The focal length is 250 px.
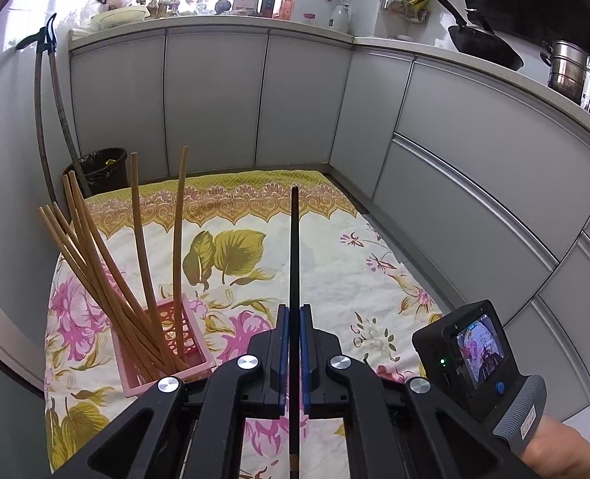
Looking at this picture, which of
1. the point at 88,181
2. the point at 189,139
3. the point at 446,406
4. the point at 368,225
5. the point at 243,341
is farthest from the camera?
the point at 189,139

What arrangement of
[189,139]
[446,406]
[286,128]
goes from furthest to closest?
[286,128]
[189,139]
[446,406]

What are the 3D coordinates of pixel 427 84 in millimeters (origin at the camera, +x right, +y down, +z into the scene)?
(435, -518, 645)

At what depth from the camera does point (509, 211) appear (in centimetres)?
49.8

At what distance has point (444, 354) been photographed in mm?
127

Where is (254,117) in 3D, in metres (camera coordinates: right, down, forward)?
(-0.172, -0.521, 0.989)

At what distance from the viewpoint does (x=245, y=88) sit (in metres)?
0.885

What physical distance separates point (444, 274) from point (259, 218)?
65.4cm

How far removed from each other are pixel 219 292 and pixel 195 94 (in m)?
0.853

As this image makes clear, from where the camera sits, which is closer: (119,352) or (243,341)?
(119,352)

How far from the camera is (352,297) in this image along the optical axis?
0.354 metres

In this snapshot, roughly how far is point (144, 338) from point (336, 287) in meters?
0.267

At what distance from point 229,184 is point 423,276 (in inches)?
29.49

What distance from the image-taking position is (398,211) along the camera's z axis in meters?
0.917

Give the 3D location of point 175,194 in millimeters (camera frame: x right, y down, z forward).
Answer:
(-238, -92, 463)

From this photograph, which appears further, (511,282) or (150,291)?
(511,282)

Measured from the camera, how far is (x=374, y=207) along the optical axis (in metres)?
1.076

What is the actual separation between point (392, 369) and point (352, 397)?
0.848 ft

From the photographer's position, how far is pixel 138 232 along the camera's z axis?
0.470 ft

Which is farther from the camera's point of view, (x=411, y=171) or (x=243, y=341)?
(x=411, y=171)

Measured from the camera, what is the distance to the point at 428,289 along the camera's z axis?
817 millimetres

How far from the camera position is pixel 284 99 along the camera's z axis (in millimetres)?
981

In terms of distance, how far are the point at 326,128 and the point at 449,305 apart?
952 mm
